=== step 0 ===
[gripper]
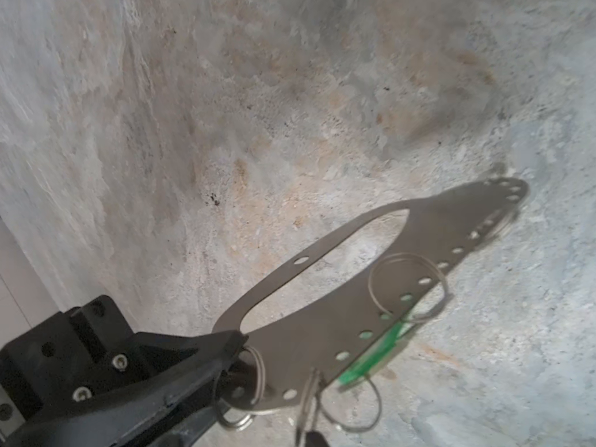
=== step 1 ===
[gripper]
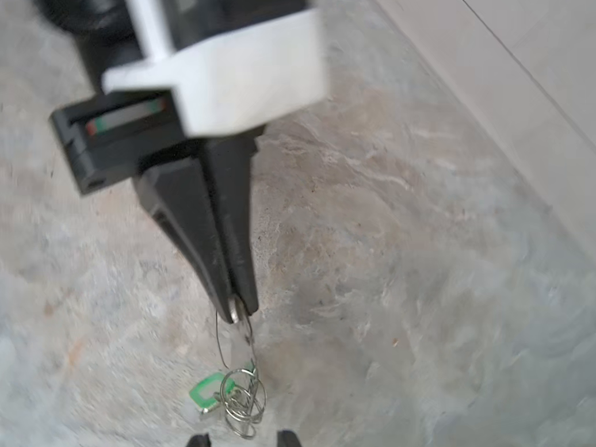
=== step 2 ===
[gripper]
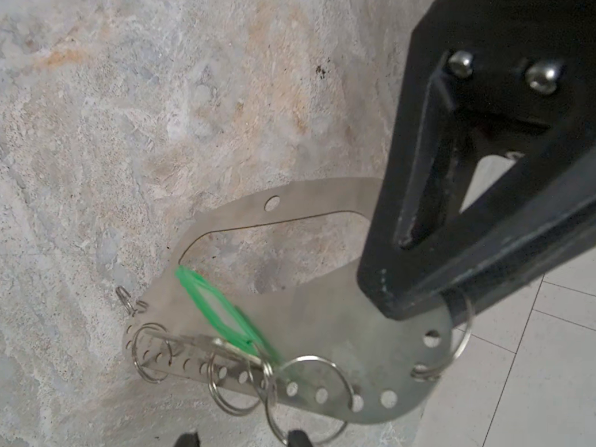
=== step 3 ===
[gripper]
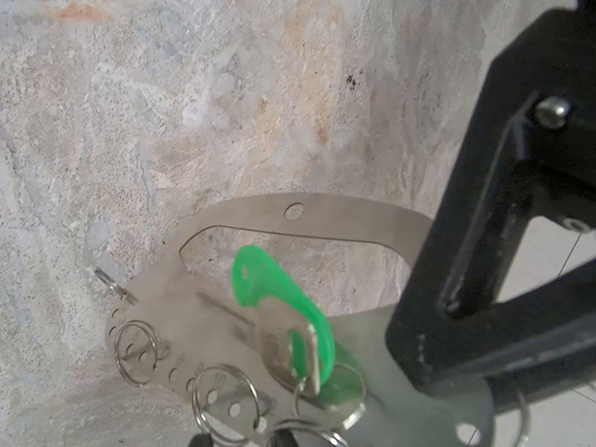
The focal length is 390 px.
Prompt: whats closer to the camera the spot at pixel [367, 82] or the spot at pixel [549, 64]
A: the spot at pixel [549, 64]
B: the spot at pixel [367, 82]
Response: A

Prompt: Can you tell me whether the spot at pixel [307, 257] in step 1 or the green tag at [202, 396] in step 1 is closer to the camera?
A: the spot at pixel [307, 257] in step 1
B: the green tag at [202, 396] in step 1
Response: B

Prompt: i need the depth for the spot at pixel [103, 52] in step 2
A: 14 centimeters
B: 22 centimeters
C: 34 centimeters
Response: B

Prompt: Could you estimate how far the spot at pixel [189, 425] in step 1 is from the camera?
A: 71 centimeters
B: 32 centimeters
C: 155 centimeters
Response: B

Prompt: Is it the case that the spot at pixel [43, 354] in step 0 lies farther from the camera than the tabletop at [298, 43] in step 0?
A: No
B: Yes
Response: A

